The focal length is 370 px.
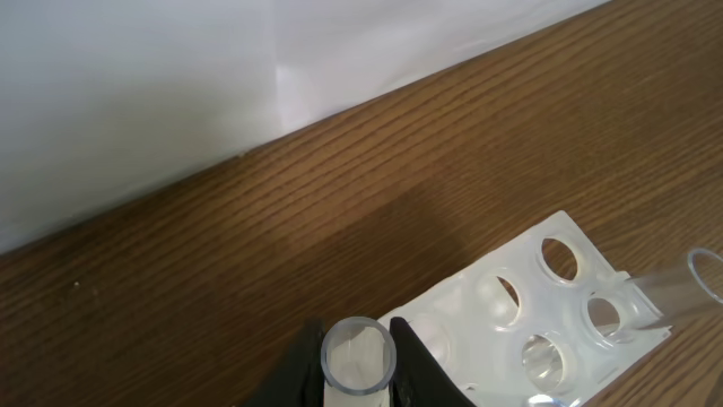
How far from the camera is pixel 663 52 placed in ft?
1.100

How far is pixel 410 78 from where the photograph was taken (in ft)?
0.914

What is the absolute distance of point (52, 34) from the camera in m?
0.133

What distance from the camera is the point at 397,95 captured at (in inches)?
10.90

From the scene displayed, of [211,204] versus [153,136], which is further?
[211,204]

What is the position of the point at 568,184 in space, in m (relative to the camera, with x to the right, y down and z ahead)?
(0.154, -0.014, 0.262)

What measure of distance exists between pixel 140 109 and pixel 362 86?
13.9 cm

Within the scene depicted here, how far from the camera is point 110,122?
174 millimetres

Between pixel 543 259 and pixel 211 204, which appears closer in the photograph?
pixel 543 259

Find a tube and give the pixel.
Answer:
(359, 353)

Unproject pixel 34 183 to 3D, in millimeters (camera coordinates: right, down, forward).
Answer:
(-158, -10, 178)

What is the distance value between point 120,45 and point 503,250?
172mm

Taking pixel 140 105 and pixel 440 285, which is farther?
pixel 140 105

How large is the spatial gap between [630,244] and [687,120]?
0.142m

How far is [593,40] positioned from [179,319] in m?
0.404

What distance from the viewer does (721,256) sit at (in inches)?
9.54

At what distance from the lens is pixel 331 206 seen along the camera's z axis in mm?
231

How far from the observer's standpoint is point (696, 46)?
34.2 centimetres
